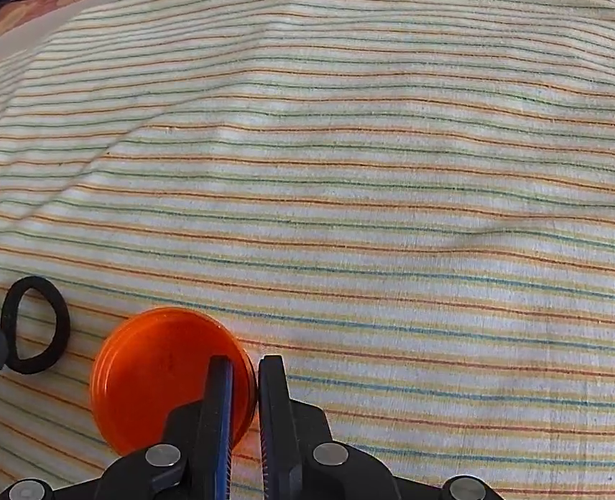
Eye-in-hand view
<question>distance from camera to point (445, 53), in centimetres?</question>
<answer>18.4 centimetres</answer>
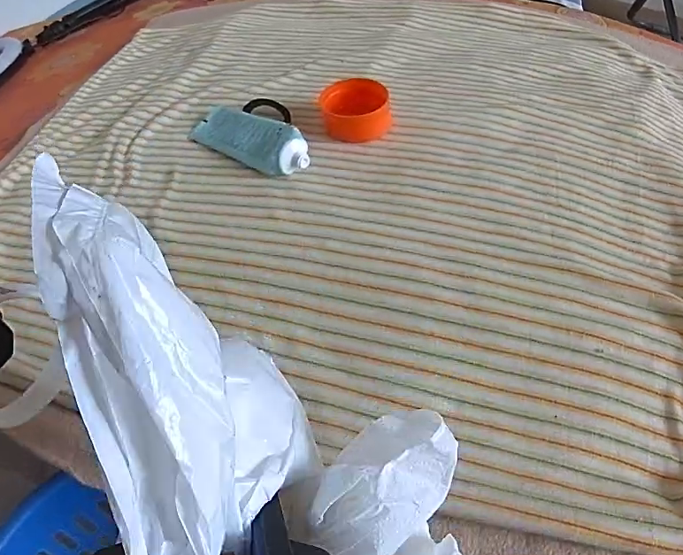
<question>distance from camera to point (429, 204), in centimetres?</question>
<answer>30.0 centimetres</answer>
